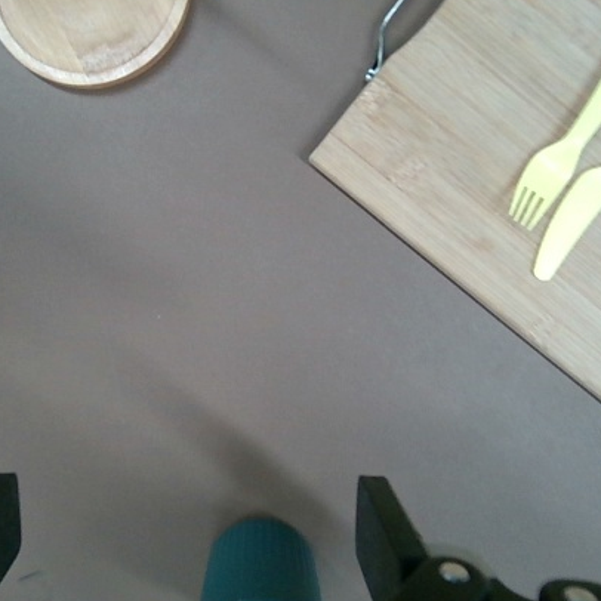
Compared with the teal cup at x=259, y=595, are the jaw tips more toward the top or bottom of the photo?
The jaw tips are closer to the top edge than the teal cup at x=259, y=595.
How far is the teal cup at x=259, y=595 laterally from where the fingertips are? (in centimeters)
From here, 3.0 centimeters to the right.
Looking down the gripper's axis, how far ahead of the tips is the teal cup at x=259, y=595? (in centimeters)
The teal cup at x=259, y=595: 14.4 centimeters.
